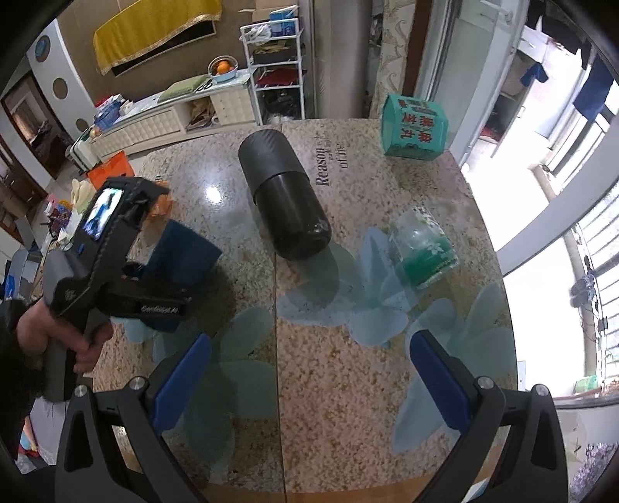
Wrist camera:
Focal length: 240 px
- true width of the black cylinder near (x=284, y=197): 6.8 centimetres
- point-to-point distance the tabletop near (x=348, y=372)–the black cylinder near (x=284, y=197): 20.0 centimetres
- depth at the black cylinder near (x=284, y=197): 24.7 centimetres
